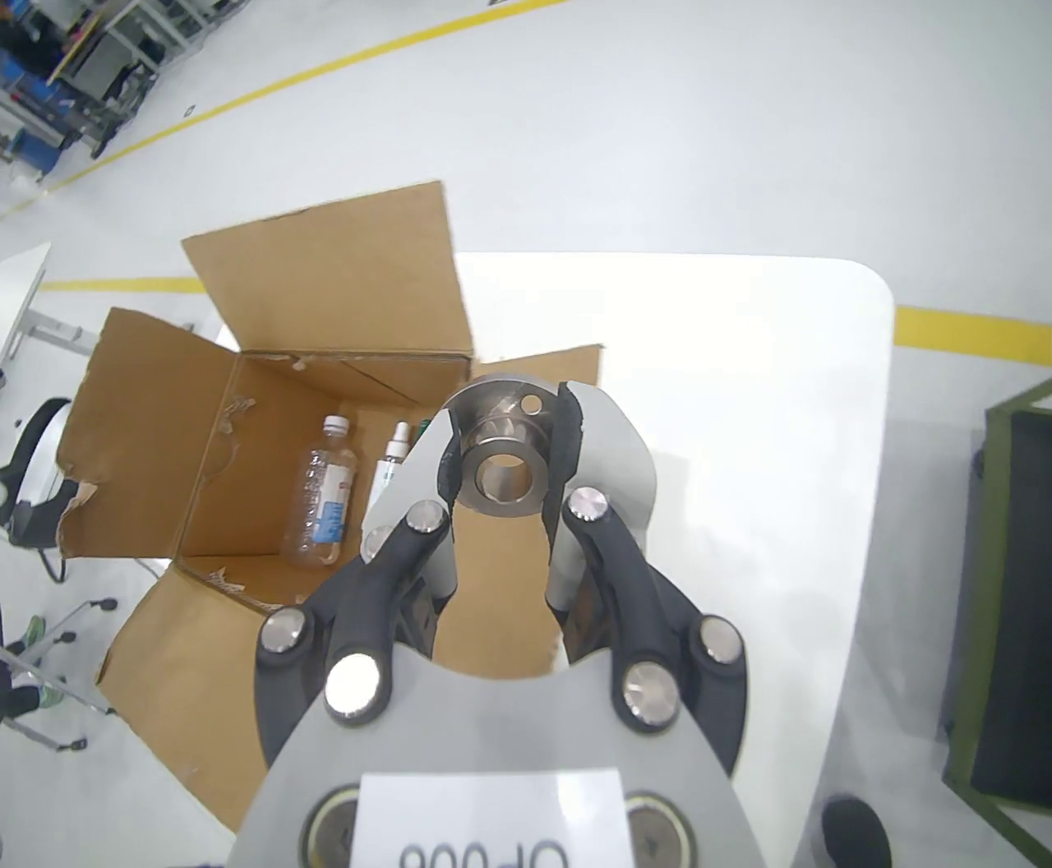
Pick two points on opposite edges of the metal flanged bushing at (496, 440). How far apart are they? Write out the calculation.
Physical size ≈ 4.7 cm
Edge pixels: (489, 515), (503, 374)
Size in pixels = √((503 - 489)² + (515 - 374)²) = 142 px
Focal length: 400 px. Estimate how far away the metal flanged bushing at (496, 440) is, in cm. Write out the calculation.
Distance from the camera = focal length · physical size / size in pixels = 400 · 4.7 / 142 = 13.2 cm
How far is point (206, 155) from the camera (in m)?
2.46
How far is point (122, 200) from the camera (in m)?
2.92
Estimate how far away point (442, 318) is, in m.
0.30
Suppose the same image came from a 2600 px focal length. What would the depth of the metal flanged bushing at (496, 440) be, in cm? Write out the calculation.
Distance from the camera = focal length · physical size / size in pixels = 2600 · 4.7 / 142 = 86.1 cm
